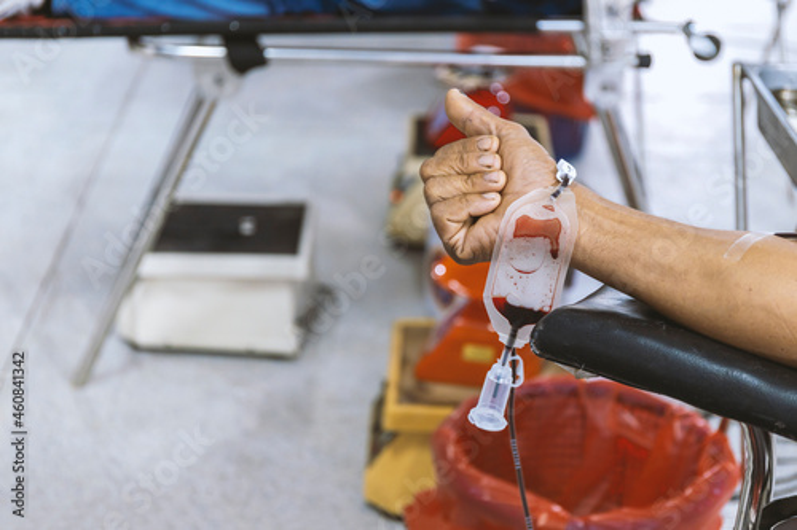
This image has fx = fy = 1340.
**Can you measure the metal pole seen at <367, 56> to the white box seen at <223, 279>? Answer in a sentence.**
Going straight from the metal pole seen at <367, 56> to the white box seen at <223, 279> covers 0.55m.

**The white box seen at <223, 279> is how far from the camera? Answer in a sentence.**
The depth at the white box seen at <223, 279> is 2.48m.

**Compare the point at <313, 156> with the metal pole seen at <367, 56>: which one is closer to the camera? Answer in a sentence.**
Between the point at <313, 156> and the metal pole seen at <367, 56>, the lens is nearest to the metal pole seen at <367, 56>.

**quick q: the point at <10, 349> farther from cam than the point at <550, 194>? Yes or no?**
yes

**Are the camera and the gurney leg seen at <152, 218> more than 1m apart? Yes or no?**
yes

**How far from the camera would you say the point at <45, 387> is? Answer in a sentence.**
The estimated depth of the point at <45, 387> from the camera is 2.39m.

